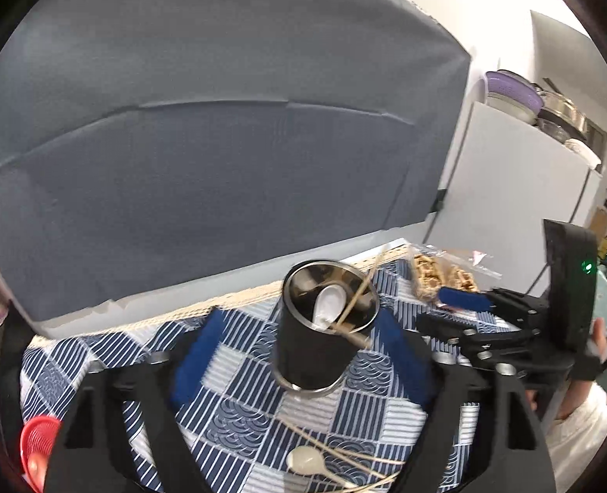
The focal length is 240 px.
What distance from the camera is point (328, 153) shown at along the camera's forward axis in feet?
1.33

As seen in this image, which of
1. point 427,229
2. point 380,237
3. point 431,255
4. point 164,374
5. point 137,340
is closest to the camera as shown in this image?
point 164,374

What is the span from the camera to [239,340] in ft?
1.13

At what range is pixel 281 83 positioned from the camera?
0.938ft

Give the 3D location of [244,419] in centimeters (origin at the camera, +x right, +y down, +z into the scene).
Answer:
(-7.6, 22.5, 24.5)

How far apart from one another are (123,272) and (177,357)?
0.35m

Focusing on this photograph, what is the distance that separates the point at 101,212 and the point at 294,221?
0.34 metres

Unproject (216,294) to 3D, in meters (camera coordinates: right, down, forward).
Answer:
(-0.161, 0.088, 0.417)

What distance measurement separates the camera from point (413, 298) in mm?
469

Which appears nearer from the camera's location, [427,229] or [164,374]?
[164,374]

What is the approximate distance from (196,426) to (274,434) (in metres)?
0.10

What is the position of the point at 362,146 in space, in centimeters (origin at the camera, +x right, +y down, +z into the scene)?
(11.7, -19.7, 43.6)

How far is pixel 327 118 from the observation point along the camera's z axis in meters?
0.36

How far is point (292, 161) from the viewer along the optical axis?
14.87 inches

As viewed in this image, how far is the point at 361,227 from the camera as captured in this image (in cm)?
59.7

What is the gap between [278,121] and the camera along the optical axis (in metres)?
0.32

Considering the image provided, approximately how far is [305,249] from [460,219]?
2.007 feet

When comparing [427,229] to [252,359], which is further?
[427,229]

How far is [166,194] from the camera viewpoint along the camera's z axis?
0.977ft

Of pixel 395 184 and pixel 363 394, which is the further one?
pixel 395 184

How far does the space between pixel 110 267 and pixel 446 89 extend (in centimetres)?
84.8

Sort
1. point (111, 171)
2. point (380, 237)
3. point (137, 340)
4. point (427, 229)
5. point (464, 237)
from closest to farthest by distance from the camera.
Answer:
point (111, 171), point (137, 340), point (380, 237), point (464, 237), point (427, 229)

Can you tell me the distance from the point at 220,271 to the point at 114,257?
20.5 cm
